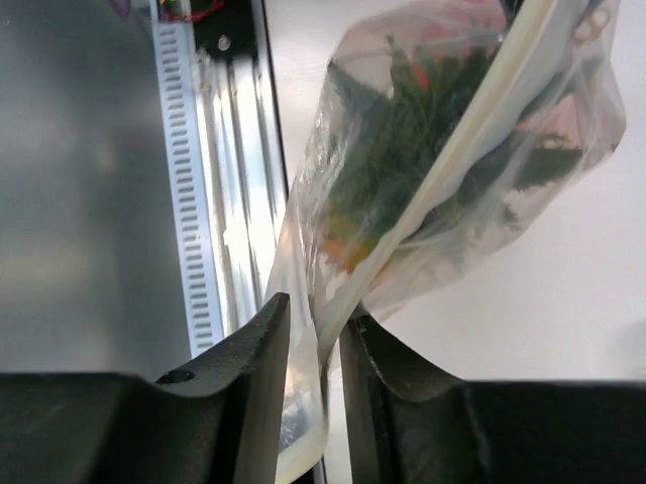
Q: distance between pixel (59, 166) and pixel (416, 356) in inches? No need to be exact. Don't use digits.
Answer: Twenty inches
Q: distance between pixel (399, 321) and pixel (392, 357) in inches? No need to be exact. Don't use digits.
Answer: Fourteen inches
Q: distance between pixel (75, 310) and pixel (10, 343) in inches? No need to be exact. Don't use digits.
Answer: Three inches
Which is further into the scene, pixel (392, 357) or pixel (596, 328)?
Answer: Pixel (596, 328)
